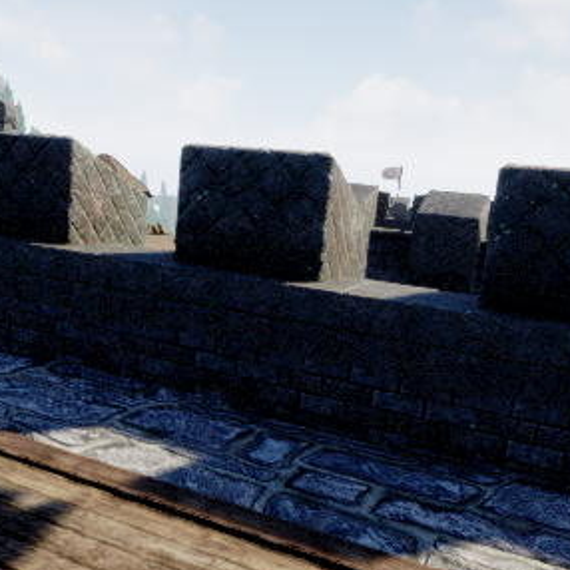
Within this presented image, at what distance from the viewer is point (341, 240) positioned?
17.4 ft

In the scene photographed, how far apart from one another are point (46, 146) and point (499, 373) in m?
4.40

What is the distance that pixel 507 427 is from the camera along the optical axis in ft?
13.9

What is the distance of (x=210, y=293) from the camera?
16.6 ft

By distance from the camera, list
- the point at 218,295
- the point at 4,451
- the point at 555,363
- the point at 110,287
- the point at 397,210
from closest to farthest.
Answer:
the point at 4,451, the point at 555,363, the point at 218,295, the point at 110,287, the point at 397,210

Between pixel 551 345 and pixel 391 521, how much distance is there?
1.57 m

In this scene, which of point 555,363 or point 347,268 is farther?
point 347,268

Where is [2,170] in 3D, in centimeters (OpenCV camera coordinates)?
(-272, -110, 616)

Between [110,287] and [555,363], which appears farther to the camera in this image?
[110,287]

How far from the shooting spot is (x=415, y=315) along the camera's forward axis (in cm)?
441

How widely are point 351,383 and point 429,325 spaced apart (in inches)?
28.4

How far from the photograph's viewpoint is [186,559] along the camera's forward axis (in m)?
2.89

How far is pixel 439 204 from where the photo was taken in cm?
1403

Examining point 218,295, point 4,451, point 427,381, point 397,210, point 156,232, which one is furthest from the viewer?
point 397,210

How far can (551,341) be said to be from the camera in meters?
4.07

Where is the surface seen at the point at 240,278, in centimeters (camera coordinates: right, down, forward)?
(-35, -5, 493)

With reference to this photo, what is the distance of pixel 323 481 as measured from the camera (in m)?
3.83

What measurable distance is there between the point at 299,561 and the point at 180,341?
2580 mm

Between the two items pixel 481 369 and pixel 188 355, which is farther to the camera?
pixel 188 355

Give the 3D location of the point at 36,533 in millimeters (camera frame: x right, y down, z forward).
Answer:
(-1188, 1189, 2978)

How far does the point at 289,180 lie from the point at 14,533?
3.13 metres

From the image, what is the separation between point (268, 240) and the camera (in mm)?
5113

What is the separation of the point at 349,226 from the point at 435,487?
7.72ft
